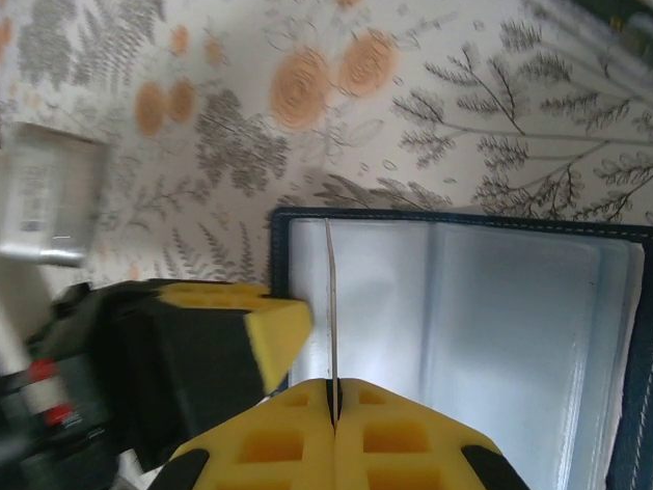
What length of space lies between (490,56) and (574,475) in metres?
0.16

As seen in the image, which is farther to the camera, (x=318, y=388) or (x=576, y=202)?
(x=576, y=202)

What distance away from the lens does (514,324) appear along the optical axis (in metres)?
0.16

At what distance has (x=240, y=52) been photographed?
23.7 cm

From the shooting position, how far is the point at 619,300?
0.443 feet

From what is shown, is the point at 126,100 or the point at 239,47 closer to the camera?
the point at 239,47

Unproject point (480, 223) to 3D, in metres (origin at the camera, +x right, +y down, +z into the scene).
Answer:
(0.061, -0.008, 0.161)

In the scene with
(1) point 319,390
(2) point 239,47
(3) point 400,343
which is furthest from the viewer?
(2) point 239,47

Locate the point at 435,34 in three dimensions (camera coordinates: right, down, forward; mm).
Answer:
(45, -87, 167)

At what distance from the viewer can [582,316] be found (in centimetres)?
14.2

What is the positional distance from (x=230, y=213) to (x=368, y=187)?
0.328 ft

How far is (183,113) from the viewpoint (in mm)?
276

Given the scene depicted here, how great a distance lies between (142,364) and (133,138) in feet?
0.75

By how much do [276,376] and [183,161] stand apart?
0.18 metres

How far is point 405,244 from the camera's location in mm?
182

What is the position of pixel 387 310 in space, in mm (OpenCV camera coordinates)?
(29, 31, 190)

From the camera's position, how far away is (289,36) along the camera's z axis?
214 mm

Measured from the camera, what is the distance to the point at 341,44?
195 mm

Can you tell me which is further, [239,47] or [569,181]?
[239,47]

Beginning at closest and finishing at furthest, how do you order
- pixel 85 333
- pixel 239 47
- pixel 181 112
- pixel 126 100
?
pixel 85 333
pixel 239 47
pixel 181 112
pixel 126 100

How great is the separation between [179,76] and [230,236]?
4.67 inches

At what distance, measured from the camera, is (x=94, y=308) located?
0.482 ft
